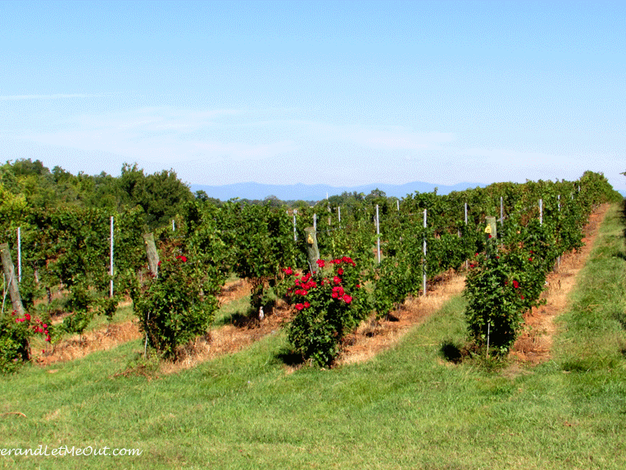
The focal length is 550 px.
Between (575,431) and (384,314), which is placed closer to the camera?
(575,431)

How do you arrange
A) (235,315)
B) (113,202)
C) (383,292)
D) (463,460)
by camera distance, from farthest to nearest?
1. (113,202)
2. (235,315)
3. (383,292)
4. (463,460)

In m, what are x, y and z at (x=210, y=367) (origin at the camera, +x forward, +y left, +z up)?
(9.05, 1.65, -2.15)

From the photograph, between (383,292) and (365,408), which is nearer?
(365,408)

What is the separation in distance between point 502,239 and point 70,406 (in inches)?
267

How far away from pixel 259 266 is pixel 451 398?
6.69 m

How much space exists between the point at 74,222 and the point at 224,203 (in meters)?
4.39

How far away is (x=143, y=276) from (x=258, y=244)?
6.64 m

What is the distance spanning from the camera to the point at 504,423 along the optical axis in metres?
5.96

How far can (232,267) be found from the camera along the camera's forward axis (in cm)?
1310

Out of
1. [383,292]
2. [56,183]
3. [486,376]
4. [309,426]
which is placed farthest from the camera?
[56,183]

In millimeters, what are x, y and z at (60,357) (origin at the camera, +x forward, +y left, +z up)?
(10565, 4672, -2266)

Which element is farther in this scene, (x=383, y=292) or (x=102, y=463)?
(x=383, y=292)

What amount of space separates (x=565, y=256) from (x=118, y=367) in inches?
627

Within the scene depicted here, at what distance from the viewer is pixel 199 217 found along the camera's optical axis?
612 inches

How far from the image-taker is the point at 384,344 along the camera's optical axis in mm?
9968

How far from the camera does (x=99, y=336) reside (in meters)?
12.2

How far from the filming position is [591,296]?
40.6 feet

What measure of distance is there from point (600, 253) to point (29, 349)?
57.5 feet

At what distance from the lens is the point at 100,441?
6008 mm

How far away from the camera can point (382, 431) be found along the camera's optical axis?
234 inches

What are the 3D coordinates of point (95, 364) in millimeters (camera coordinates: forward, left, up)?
(9776, 3735, -2232)

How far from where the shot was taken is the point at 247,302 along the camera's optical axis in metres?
15.5
